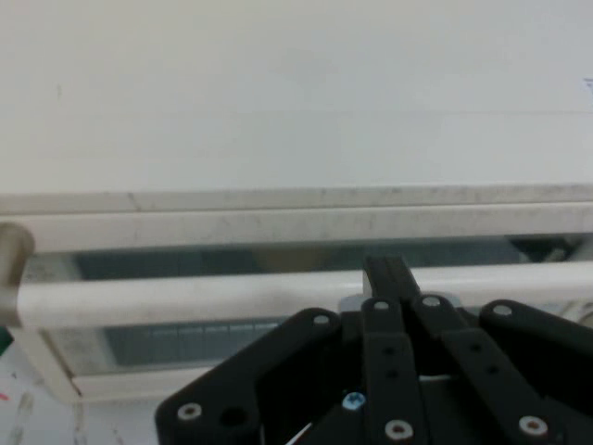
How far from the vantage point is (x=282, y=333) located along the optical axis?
0.446 feet

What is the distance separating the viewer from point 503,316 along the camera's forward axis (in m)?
0.142

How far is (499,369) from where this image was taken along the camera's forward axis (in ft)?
0.361

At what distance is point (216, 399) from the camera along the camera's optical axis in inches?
4.37

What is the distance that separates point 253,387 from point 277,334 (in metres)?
0.022

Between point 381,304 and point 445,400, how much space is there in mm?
40

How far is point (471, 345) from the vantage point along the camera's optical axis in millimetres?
119

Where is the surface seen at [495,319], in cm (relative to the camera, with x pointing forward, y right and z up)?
(14.2, 5.0, -2.5)

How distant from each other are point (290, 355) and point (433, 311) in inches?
1.58

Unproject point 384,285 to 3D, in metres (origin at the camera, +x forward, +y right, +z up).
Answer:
(0.166, 0.026, -0.019)

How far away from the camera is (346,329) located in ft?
0.475

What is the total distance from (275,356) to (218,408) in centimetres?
2.2

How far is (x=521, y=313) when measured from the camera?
0.469 ft

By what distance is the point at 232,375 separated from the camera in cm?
12.0
